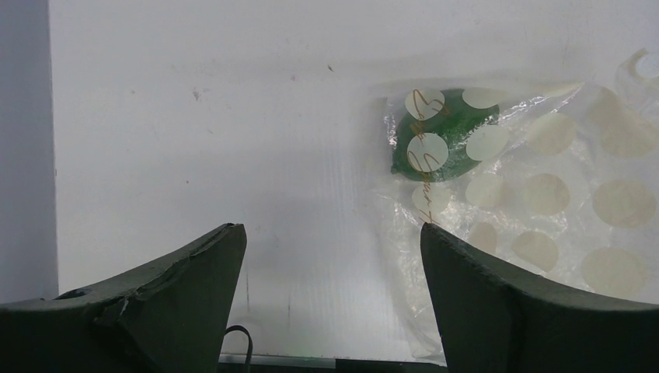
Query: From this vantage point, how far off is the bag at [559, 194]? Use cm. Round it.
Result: The z-distance from the camera to the bag at [559, 194] is 26 centimeters.
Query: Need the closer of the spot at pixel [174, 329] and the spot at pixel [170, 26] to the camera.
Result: When the spot at pixel [174, 329] and the spot at pixel [170, 26] are compared by distance to the camera, the closer is the spot at pixel [174, 329].
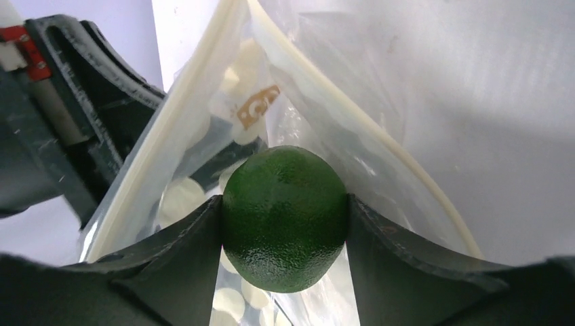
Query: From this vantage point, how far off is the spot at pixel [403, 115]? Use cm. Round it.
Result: The z-distance from the camera to the spot at pixel [403, 115] is 12 centimeters.
